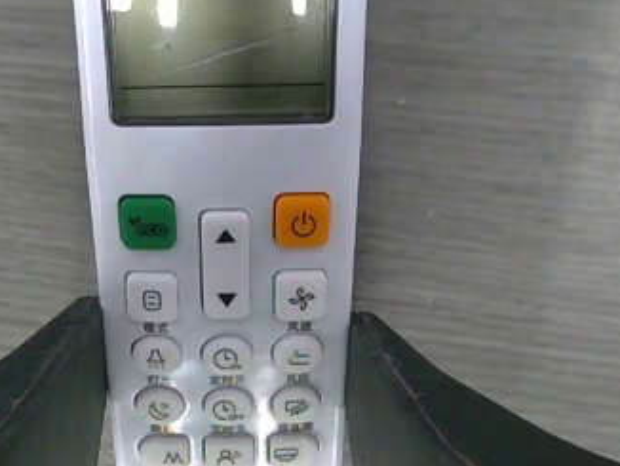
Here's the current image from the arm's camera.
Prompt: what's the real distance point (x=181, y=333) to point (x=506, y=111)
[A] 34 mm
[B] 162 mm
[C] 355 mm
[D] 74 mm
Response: [D] 74 mm

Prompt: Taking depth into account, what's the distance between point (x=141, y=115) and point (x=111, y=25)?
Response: 15 mm

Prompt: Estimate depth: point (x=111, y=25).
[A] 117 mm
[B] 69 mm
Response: [A] 117 mm

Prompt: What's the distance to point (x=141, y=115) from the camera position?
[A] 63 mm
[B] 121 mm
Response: [B] 121 mm

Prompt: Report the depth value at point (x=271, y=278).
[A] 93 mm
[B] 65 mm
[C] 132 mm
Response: [C] 132 mm

